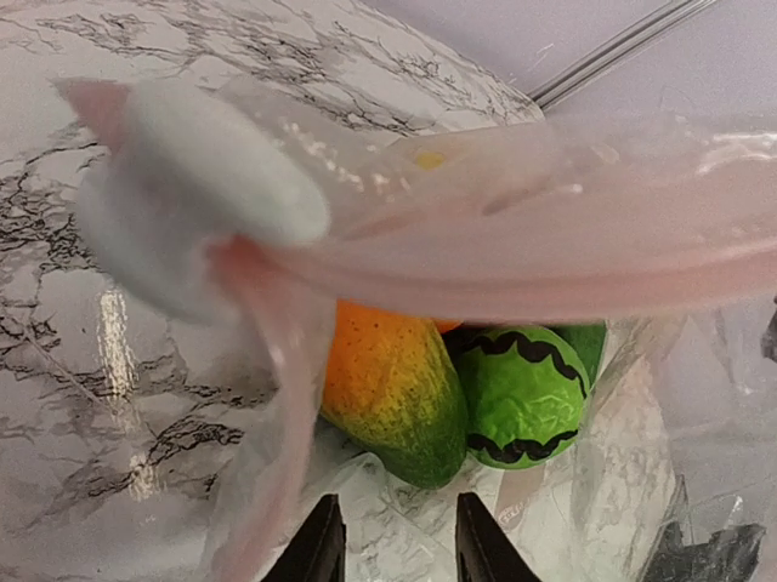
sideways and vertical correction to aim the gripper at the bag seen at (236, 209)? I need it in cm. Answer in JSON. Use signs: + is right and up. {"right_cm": -7.7, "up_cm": 5.0}
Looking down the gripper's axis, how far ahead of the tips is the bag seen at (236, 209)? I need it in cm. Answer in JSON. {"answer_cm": 12.0}
